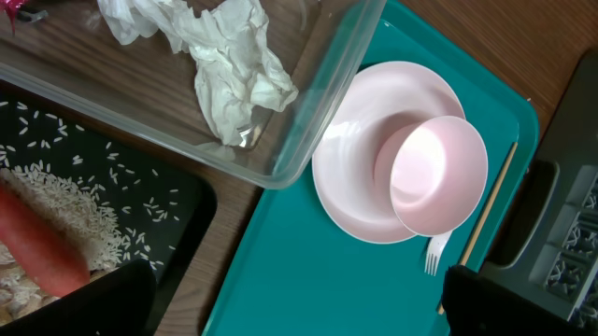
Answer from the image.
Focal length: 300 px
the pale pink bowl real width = 115 mm
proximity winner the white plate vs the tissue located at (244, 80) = the tissue
